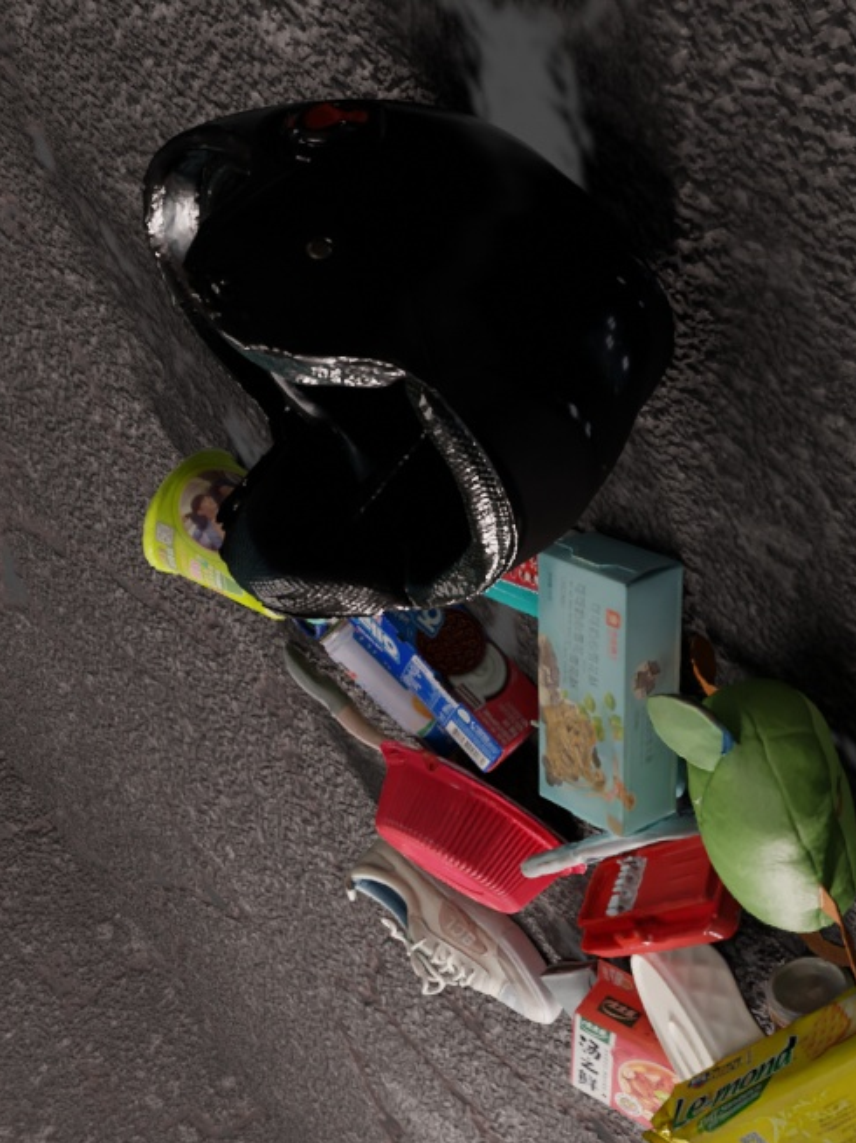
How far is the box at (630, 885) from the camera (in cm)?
111.3
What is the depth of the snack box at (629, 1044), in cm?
131.6
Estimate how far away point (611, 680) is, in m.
0.946
